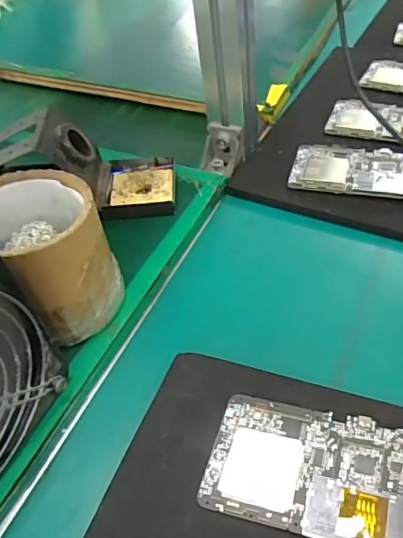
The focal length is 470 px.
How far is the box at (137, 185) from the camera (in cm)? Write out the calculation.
Edges: (102, 194), (175, 194)
Actual size ≈ 6.8 cm
Size in the image = 175 - 102 = 73 px
Distance = focal length * actual size / size in the image = 470 * 6.8 / 73 = 43.8 cm
